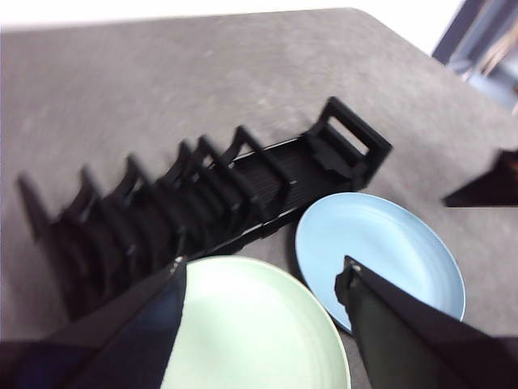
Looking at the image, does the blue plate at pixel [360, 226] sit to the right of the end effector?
Yes
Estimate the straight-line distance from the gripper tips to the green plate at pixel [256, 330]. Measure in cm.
24.9 centimetres
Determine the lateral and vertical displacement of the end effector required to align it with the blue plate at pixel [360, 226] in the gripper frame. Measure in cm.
Right 12.5 centimetres and down 13.6 centimetres
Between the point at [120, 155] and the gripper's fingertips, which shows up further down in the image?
The gripper's fingertips
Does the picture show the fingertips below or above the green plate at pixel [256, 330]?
Above
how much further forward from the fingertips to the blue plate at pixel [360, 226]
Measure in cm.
32.3 centimetres
